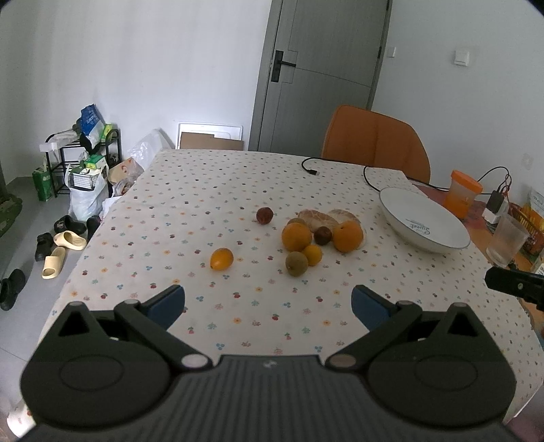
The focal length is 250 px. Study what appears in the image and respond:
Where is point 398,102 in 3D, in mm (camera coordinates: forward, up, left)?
(1343, 810, -823)

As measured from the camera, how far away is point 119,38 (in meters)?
1.113

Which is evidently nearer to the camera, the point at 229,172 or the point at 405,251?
the point at 405,251

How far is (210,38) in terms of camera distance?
1266 millimetres

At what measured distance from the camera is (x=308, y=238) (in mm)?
307

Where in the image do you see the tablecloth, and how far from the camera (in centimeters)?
(238, 190), 43.0 centimeters

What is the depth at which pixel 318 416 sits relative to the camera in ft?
0.132

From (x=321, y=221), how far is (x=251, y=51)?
5.033 feet

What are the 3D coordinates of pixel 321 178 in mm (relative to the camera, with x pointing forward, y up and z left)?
(541, 108, -109)

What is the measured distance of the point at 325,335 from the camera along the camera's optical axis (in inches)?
8.72

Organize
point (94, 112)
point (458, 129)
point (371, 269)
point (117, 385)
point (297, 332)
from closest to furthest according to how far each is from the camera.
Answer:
point (117, 385), point (297, 332), point (371, 269), point (458, 129), point (94, 112)

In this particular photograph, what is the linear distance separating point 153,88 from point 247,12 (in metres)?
0.811

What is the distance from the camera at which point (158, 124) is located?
5.067 feet

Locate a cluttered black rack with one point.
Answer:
[82,149]

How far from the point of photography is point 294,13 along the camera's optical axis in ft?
3.983

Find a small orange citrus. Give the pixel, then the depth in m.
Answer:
[221, 259], 0.266 m

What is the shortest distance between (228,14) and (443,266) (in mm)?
1759

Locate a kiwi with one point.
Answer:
[296,263]

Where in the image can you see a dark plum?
(323, 235)

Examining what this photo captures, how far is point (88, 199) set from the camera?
1.286 meters

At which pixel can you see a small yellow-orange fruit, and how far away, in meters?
[312,254], 0.295 meters

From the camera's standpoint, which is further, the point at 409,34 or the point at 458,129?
the point at 409,34

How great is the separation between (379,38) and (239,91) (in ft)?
3.684
